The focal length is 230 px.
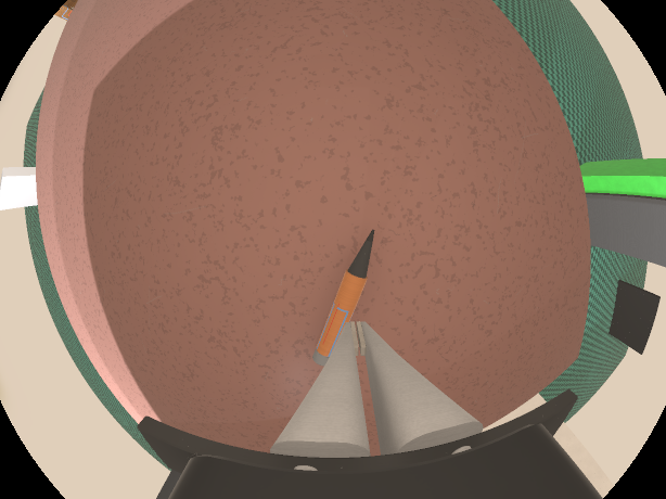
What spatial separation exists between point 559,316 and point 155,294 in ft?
1.470

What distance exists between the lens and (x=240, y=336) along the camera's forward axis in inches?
6.97

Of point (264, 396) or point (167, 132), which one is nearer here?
point (167, 132)

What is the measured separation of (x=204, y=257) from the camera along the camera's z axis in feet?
0.540

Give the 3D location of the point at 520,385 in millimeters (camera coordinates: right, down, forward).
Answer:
(245, 178, 188)

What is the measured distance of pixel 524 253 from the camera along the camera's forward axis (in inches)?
6.16

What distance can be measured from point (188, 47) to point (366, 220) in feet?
0.803

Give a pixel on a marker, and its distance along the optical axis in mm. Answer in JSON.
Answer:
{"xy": [344, 302], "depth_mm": 151}

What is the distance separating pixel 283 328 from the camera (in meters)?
0.174

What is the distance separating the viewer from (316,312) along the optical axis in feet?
0.558

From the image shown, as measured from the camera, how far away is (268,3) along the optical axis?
118mm

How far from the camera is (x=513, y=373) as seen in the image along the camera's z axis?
0.183 metres

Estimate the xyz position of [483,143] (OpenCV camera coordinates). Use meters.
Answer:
(0.120, -0.085, 0.141)

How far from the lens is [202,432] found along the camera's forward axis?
21.6cm

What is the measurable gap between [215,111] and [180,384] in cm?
29.1

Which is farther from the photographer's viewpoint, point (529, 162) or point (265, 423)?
point (265, 423)

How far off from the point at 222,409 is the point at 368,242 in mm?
251

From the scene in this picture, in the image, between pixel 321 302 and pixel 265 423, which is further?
pixel 265 423
